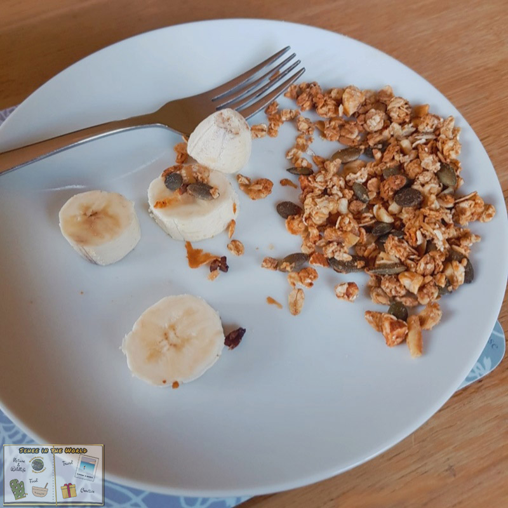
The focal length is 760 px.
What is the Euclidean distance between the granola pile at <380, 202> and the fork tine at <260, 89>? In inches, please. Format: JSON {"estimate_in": 2.5}
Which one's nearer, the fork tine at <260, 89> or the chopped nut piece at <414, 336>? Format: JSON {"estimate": "chopped nut piece"}
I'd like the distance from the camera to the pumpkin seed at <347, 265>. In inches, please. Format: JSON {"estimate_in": 10.2}
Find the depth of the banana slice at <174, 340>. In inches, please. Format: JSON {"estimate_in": 9.5}
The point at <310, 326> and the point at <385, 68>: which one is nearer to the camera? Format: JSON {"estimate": "point at <310, 326>"}
